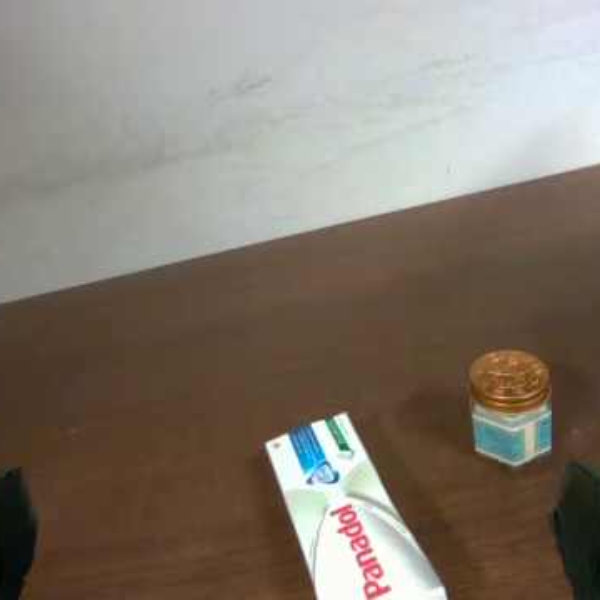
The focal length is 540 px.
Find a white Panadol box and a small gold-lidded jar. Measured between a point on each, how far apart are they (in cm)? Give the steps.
White Panadol box: at (367, 560), depth ≈ 23.4 cm
Small gold-lidded jar: at (507, 374), depth ≈ 27.8 cm
Gap across the image ≈ 10.8 cm
Depth gap = 27.8 - 23.4 = 4.4 cm
Straight-line distance = √(gap across the image² + depth gap²) = √(10.8² + 4.4²) = 11.7 cm
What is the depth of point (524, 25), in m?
0.53
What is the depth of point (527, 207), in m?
0.55
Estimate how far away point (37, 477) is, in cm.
37.9
